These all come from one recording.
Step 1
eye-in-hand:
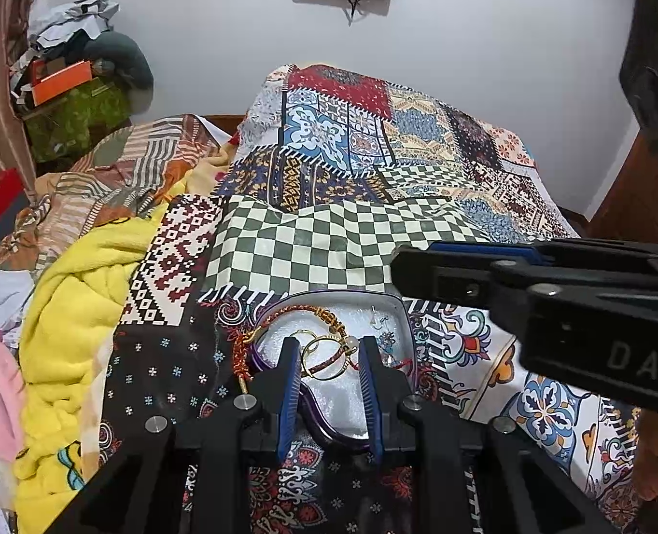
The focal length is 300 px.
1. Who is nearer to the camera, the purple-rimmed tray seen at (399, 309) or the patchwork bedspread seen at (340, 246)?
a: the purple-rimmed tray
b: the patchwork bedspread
a
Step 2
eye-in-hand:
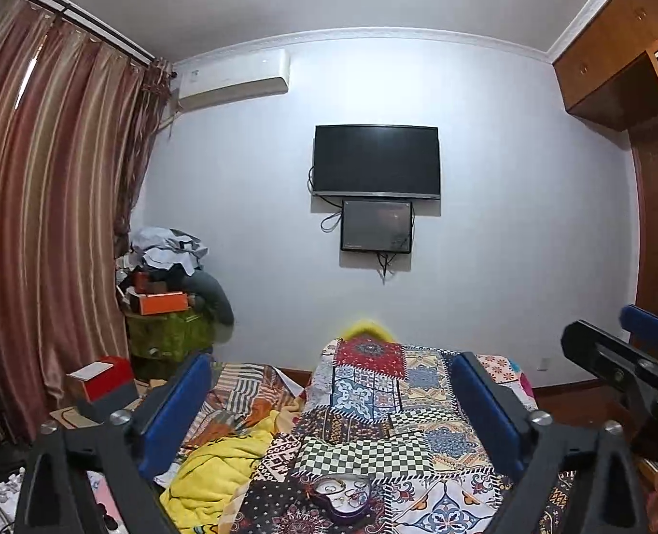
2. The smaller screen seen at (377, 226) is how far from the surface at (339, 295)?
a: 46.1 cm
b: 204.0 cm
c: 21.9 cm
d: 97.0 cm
a
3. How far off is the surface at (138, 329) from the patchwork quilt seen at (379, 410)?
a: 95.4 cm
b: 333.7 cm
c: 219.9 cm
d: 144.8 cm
d
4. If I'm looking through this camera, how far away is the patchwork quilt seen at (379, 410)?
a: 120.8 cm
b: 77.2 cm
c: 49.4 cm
b
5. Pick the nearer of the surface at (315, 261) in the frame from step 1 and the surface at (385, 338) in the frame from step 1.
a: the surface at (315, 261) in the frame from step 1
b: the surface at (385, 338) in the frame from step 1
b
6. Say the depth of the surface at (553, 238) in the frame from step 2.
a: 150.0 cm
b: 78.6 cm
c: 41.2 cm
a
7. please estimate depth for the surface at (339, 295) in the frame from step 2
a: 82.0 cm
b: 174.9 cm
b
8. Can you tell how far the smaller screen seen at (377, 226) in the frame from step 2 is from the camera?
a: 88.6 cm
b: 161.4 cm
b
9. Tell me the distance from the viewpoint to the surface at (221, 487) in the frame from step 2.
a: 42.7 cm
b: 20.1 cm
a
